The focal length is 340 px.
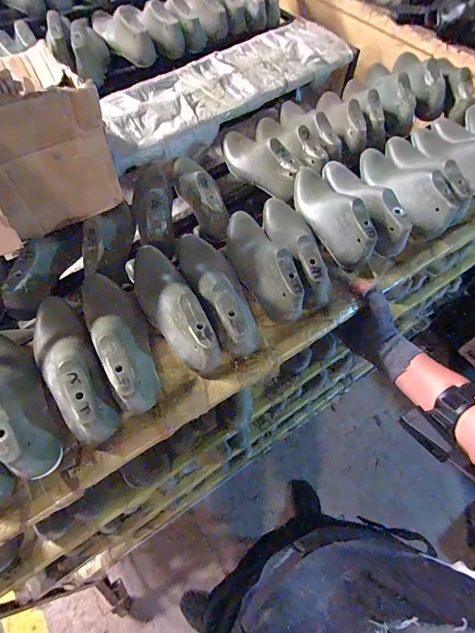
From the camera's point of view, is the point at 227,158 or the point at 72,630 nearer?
the point at 227,158

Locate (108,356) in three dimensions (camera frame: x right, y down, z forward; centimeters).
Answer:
(-15.2, 4.8, 40.2)

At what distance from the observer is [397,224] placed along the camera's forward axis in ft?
1.85

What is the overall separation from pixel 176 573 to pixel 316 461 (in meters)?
0.67

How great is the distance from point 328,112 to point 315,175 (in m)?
0.28

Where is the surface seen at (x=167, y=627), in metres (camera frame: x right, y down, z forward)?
(-0.233, 1.039, 1.096)

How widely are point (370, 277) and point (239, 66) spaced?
72.0 cm

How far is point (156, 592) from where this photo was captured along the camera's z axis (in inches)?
44.98

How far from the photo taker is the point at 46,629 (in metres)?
1.08

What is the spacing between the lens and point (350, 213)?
559 mm

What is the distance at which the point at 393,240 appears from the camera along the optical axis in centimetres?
57.8

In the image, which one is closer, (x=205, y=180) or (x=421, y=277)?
(x=205, y=180)

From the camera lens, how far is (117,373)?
0.40 m

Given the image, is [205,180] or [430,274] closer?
[205,180]

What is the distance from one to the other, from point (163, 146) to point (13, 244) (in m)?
0.45

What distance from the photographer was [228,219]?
61.9 cm

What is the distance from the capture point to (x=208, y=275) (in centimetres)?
48.9

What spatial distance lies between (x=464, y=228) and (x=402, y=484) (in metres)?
1.17

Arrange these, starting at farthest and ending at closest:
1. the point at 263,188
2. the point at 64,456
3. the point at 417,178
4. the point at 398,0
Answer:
the point at 398,0
the point at 263,188
the point at 417,178
the point at 64,456

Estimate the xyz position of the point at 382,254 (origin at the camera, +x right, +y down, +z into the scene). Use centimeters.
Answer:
(24.7, -10.4, 59.1)

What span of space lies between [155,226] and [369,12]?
129.8cm

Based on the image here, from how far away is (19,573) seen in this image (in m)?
0.53

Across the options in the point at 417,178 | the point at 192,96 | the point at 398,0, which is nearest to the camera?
the point at 417,178
